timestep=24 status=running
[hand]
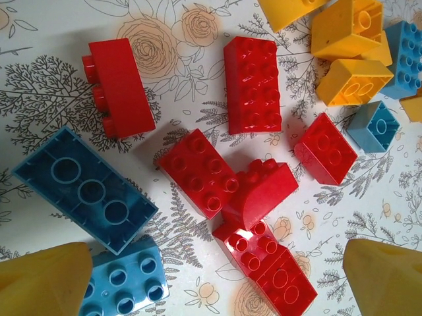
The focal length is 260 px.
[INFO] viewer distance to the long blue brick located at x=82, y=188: 129 mm
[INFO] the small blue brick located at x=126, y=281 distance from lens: 137 mm
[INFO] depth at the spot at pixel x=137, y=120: 129 mm
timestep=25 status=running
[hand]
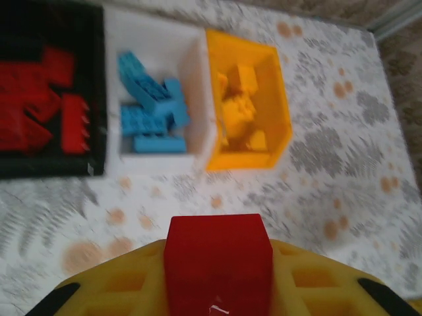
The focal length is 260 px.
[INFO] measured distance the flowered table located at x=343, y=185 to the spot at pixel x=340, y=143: 89 mm
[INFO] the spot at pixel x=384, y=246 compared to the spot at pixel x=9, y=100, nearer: the spot at pixel x=9, y=100
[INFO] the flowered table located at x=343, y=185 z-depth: 511 mm
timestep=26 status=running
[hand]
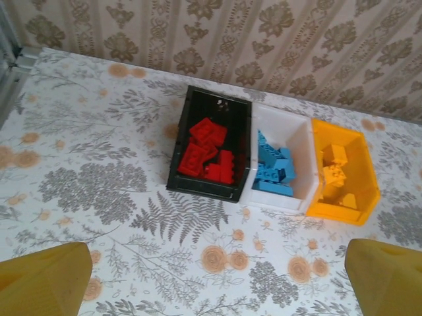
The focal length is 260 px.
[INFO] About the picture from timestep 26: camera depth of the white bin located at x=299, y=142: 494 mm
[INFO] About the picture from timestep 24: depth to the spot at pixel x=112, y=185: 135 mm
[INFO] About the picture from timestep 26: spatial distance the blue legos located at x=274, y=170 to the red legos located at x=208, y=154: 129 mm
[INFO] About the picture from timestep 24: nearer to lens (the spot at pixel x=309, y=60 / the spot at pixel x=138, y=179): the spot at pixel x=138, y=179
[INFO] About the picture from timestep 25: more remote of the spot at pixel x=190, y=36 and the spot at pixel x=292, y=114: the spot at pixel x=292, y=114
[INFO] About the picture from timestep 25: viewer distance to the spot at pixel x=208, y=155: 321 mm
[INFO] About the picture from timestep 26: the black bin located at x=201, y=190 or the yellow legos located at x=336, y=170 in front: the black bin
